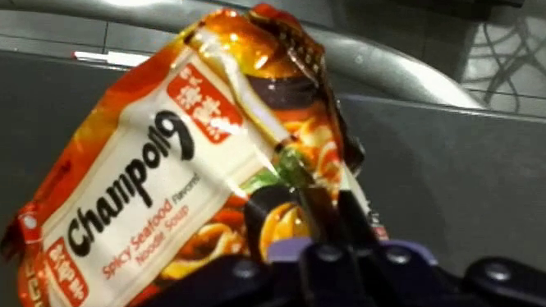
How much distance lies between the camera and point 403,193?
0.831ft

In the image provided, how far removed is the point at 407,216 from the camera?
25.3 cm

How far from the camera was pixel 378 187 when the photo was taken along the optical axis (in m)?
0.255

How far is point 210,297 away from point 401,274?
4.0 cm

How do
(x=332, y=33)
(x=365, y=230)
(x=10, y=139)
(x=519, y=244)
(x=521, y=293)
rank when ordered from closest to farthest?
(x=521, y=293) → (x=365, y=230) → (x=519, y=244) → (x=10, y=139) → (x=332, y=33)

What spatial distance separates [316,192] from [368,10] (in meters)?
1.017

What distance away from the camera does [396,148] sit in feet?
0.835

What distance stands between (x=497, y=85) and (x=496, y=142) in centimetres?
90.6

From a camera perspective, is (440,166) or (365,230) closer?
(365,230)

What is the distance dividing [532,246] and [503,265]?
0.131m

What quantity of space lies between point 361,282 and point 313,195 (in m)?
0.045

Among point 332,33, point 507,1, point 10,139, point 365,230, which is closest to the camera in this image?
point 365,230

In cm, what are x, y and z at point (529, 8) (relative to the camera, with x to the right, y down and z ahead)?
(44.2, -25.1, 109.5)

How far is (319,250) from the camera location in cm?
13.0

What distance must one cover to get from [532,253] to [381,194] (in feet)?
0.201

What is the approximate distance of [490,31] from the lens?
1101mm

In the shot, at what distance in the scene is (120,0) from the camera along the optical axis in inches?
14.35

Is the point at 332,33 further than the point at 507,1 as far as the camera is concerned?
No

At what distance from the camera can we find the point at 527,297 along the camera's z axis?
0.116 meters

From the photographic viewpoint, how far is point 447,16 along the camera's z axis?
3.648 ft

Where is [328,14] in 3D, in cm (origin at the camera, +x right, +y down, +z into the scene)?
(10.0, -25.9, 114.1)

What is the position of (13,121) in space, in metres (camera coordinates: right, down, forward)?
(-0.125, -0.015, 0.281)

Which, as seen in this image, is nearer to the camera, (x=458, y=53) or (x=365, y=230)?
(x=365, y=230)
